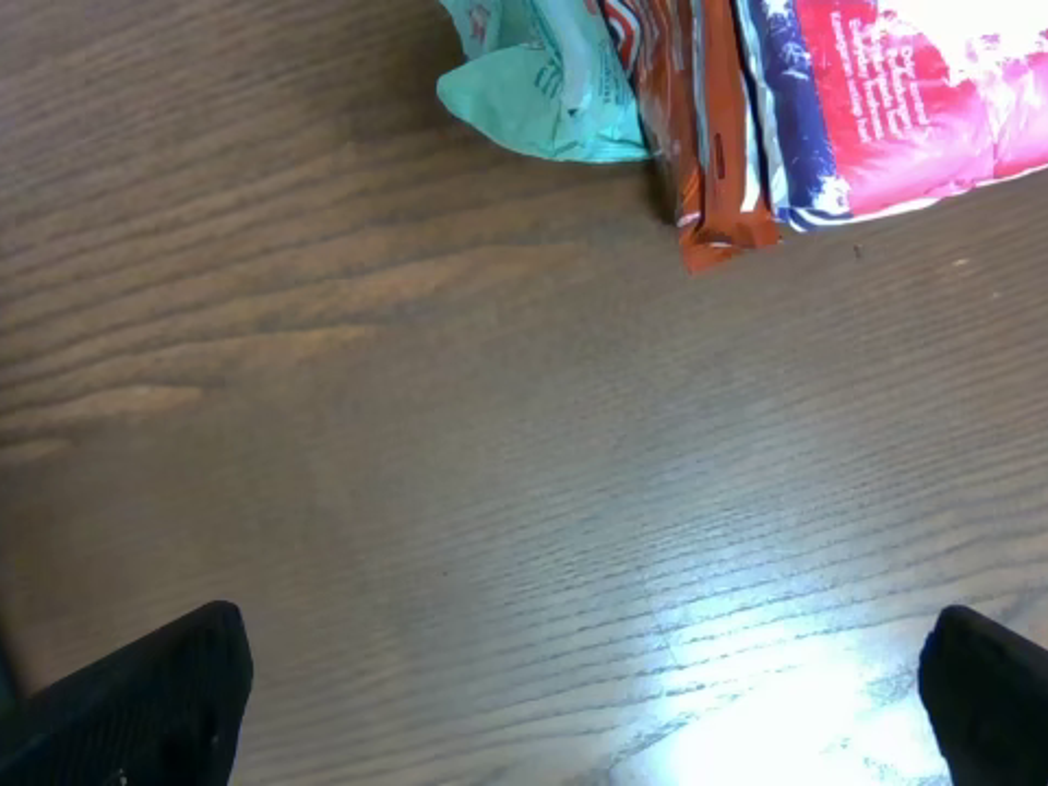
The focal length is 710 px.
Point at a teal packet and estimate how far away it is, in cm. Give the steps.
Location: (538, 90)
Endpoints: (439, 80), (627, 80)
Apparent size = 627 - 439 = 188 px
Actual size ≈ 6.4 cm
Distance from the camera = focal length × actual size / apparent size = 710 × 6.4 / 188 = 24.2 cm
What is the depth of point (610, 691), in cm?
27.7
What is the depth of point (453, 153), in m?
0.27
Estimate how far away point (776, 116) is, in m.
0.22
